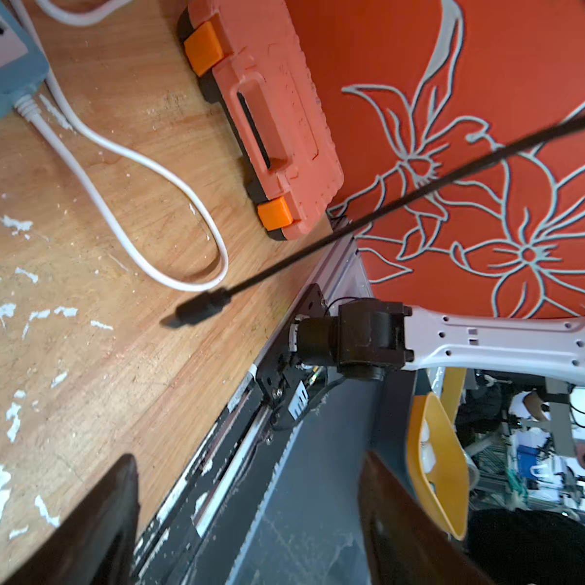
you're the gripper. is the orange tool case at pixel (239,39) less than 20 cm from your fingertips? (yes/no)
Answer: No
